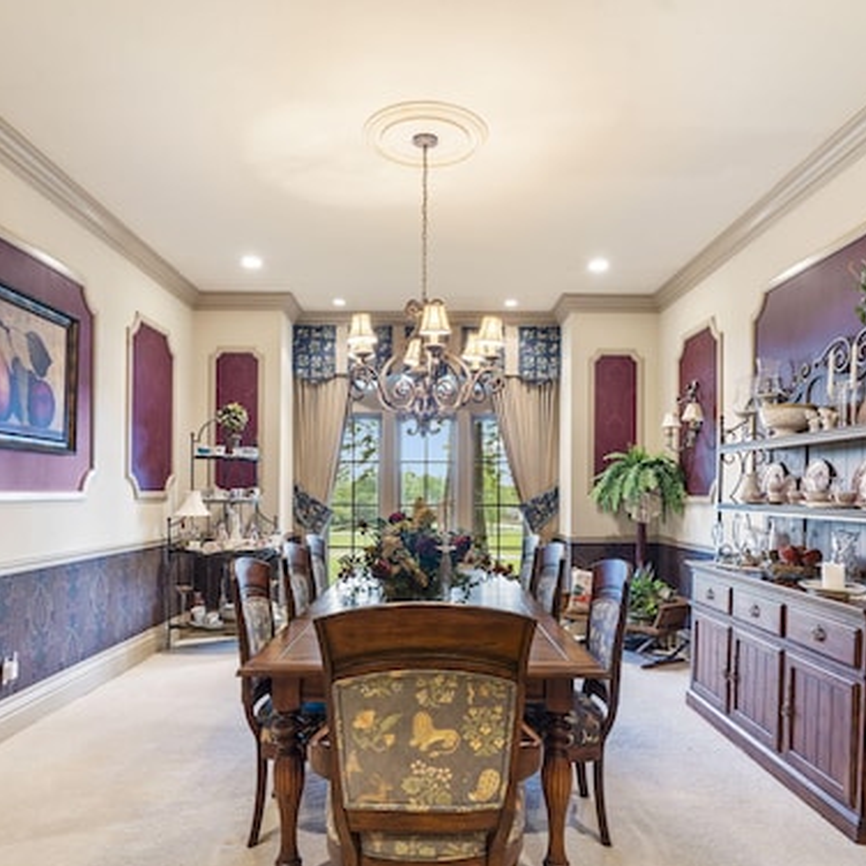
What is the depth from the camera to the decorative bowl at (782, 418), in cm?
357.2
